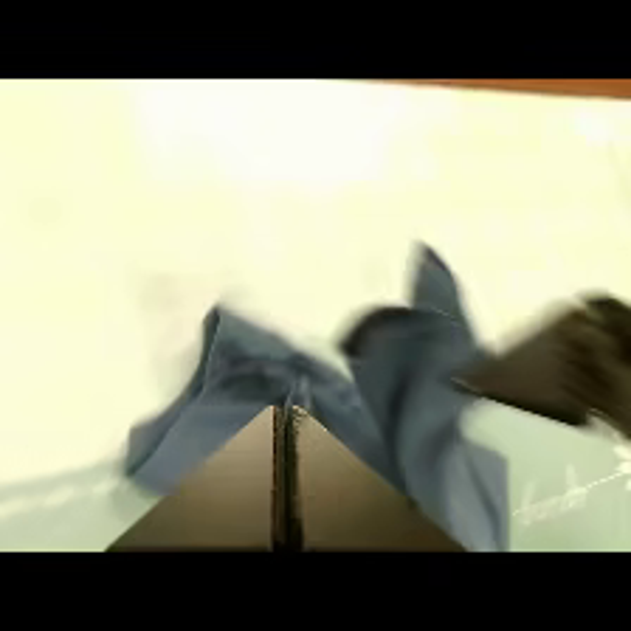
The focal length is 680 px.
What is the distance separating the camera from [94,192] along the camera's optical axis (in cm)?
57.1

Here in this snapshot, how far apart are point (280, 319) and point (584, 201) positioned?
492 millimetres

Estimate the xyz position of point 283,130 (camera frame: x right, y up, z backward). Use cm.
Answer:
(-1.1, 19.9, -68.7)

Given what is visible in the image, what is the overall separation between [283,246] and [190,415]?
7.45 inches

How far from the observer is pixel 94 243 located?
0.558m

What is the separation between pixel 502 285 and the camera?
0.756 meters

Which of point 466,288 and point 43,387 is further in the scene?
point 466,288

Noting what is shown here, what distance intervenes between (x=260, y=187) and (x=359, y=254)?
4.68 inches

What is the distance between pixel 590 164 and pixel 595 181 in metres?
0.026

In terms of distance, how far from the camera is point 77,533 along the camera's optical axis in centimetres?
48.2

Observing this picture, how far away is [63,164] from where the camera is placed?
1.860 ft

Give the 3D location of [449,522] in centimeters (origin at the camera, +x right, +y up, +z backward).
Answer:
(14.3, -18.0, -62.2)

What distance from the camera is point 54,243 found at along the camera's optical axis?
0.543 meters

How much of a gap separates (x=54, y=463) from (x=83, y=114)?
302 mm

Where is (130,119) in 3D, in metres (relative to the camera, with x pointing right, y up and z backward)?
(-0.147, 0.187, -0.609)

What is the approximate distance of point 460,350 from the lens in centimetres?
69.6

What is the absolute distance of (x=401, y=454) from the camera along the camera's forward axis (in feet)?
2.047

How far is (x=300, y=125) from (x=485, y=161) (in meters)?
0.252

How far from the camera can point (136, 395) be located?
1.755 ft

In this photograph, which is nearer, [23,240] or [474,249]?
[23,240]

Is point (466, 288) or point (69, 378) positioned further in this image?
point (466, 288)
